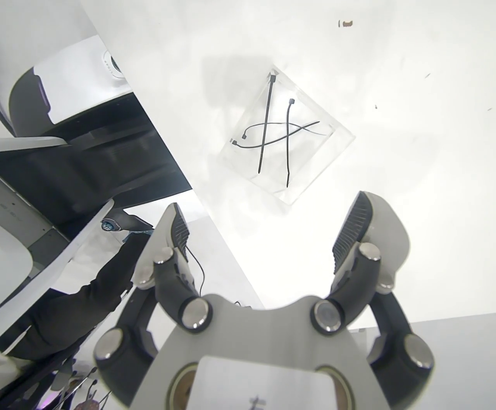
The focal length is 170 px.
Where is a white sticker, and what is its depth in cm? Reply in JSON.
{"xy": [224, 383], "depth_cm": 4.3}
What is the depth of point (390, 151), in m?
0.20
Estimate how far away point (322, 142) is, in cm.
19.8
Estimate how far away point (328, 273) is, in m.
0.30
